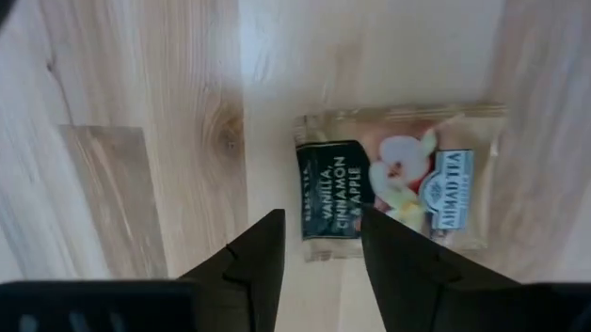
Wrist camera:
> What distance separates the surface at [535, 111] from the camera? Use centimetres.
About 11.0 centimetres
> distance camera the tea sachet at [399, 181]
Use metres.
About 0.120 metres
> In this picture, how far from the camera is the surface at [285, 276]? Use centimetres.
About 14.9 centimetres
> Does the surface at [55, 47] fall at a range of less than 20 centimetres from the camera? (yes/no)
Yes
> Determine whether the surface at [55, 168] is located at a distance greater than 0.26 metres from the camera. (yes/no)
No
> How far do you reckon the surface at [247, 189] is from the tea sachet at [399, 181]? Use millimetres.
About 64 millimetres
